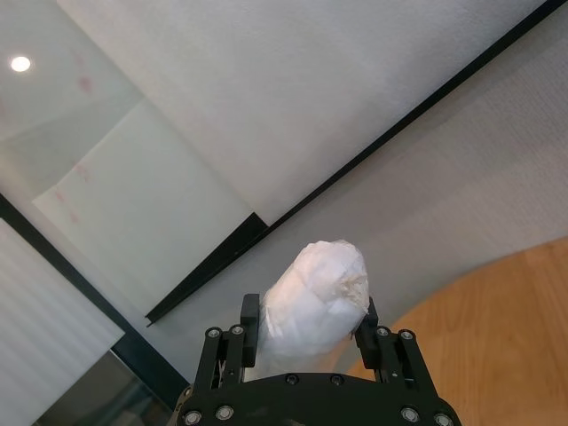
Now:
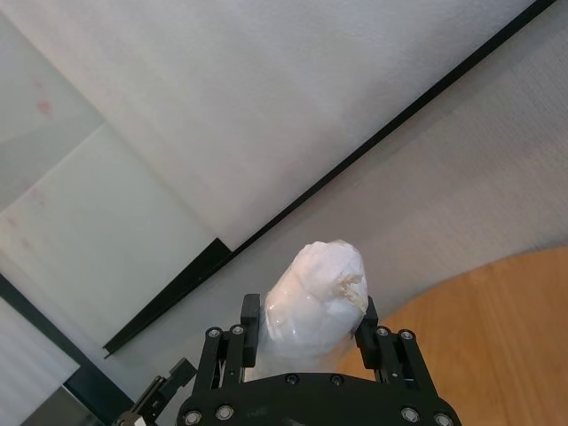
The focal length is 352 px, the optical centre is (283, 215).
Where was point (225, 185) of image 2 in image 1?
[262, 159]
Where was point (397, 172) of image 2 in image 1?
[447, 142]
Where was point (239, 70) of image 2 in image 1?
[277, 35]
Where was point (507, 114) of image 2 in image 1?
out of view
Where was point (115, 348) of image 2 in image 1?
[157, 317]
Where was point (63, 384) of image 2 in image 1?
[111, 349]
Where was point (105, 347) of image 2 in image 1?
[147, 316]
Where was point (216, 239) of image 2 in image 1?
[253, 213]
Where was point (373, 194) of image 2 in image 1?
[419, 167]
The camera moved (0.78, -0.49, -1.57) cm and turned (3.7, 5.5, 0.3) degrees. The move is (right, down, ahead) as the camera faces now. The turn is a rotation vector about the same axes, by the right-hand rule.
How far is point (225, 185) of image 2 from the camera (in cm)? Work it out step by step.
In image 1: (262, 159)
Lens distortion: small
Corrected for the turn = (262, 159) rotated by (-3.7, -5.5, -0.3) degrees = (228, 182)
Parallax in x = 228 − 225 = 3 px, too small to triangulate
Depth ≈ 63.6 cm
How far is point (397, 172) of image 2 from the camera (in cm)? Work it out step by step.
In image 1: (447, 142)
Lens distortion: small
Corrected for the turn = (447, 142) rotated by (-3.7, -5.5, -0.3) degrees = (406, 167)
Parallax in x = 406 − 397 = 9 px, too small to triangulate
Depth ≈ 49.0 cm
